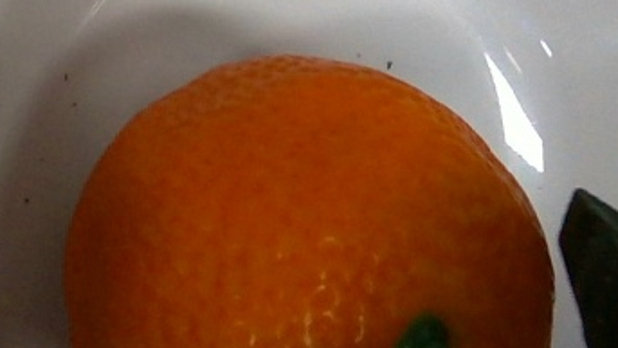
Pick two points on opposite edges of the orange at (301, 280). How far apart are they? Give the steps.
Physical size: about 6.9 cm
Endpoints: (63, 280), (554, 280)
Apparent size = 554 - 63 = 491 px
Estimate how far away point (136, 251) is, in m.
0.09
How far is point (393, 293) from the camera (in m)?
0.08
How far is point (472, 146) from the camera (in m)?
0.10
